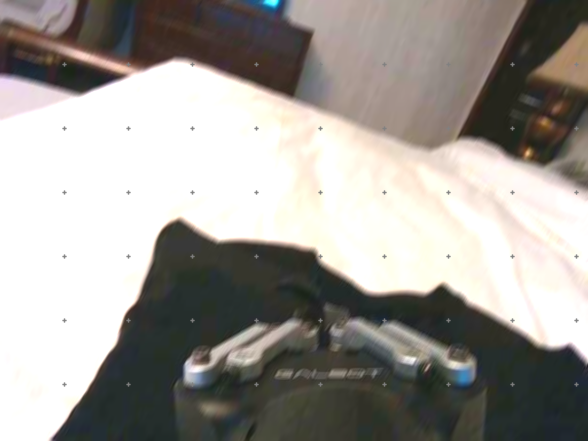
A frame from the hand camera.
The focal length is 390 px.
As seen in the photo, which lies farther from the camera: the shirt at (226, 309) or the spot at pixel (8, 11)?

The spot at pixel (8, 11)

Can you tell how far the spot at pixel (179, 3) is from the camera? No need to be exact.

Approx. 2.5 m

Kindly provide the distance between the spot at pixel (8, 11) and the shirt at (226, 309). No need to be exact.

Approx. 3.1 m

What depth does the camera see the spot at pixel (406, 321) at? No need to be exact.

Approx. 0.4 m

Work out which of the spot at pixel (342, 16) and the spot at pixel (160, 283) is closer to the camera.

The spot at pixel (160, 283)

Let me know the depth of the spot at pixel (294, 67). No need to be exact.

Approx. 2.7 m

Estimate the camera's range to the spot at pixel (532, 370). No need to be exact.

Approx. 0.4 m

